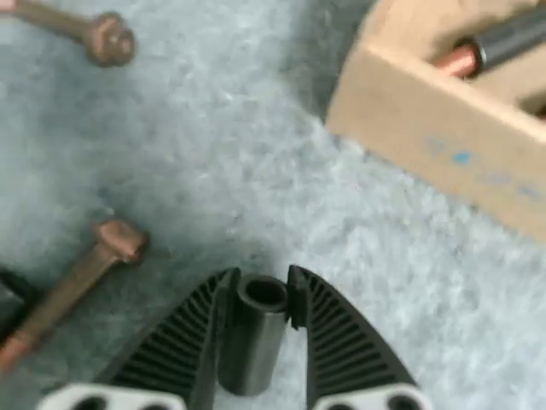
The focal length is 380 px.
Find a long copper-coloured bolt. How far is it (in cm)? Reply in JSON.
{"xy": [120, 243], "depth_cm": 12.0}
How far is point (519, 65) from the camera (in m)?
0.165
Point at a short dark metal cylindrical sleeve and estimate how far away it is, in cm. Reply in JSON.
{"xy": [249, 354], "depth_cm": 11.2}
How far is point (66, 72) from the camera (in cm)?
14.9
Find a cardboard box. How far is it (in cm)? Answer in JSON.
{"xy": [467, 136], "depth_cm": 11.3}
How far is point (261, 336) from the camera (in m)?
0.110
